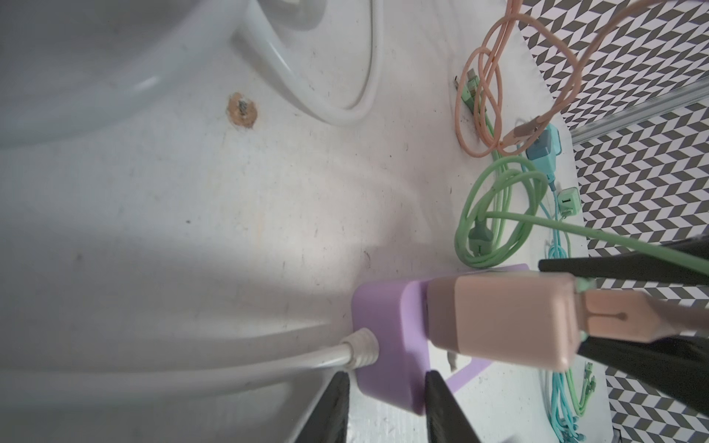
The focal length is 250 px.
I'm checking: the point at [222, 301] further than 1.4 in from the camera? yep
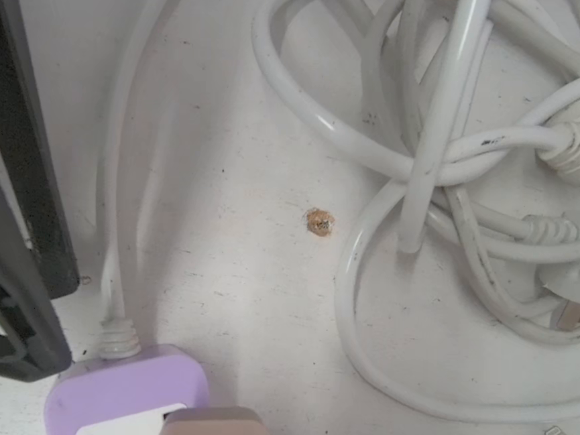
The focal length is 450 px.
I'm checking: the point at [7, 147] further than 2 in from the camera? yep
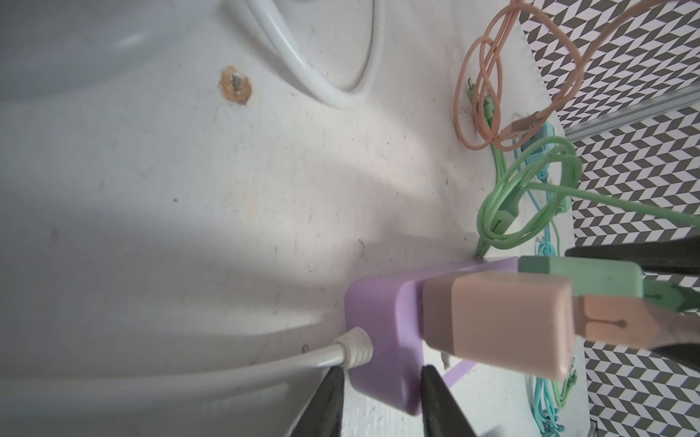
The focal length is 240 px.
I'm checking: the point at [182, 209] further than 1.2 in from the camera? yep
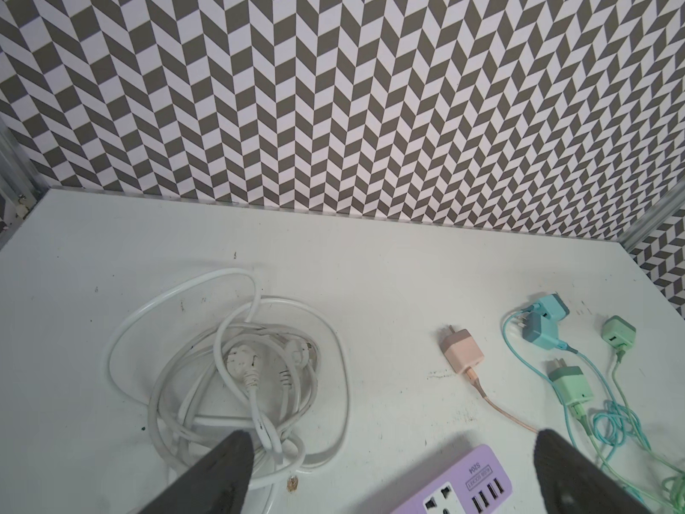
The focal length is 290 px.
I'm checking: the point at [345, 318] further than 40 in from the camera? nope
